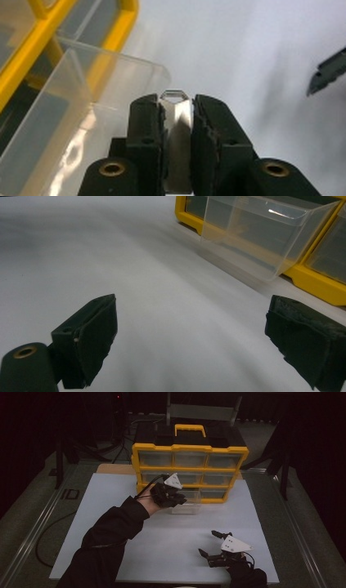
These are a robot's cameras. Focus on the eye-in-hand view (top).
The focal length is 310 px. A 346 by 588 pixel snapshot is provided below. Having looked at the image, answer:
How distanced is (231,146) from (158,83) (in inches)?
5.22

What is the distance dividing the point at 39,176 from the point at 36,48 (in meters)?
0.107

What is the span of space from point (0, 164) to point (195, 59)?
228 mm

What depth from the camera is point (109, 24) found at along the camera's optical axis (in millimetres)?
324

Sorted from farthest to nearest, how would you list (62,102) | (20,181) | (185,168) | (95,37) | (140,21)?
(140,21) → (95,37) → (62,102) → (20,181) → (185,168)

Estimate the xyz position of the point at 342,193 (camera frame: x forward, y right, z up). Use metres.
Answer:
(0.269, 0.144, -0.082)

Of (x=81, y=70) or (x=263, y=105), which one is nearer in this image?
(x=81, y=70)

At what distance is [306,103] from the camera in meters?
0.316

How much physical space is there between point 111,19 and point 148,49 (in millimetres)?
55

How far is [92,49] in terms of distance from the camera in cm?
21.8

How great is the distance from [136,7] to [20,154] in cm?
21.9

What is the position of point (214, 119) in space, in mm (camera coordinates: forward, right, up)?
(89, 11, -6)

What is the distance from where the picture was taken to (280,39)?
14.14 inches

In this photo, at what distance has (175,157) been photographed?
0.093 m

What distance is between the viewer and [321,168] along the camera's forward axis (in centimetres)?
28.1

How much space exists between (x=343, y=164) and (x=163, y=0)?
0.270 meters

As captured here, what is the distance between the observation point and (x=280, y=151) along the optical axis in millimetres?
288

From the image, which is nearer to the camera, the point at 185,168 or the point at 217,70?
the point at 185,168

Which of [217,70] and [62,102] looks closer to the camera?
[62,102]

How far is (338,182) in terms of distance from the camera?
27.4 centimetres

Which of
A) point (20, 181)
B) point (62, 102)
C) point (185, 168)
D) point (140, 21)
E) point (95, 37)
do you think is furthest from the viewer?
point (140, 21)

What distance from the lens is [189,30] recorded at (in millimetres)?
367

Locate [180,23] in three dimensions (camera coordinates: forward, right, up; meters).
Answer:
(0.374, 0.007, 0.089)
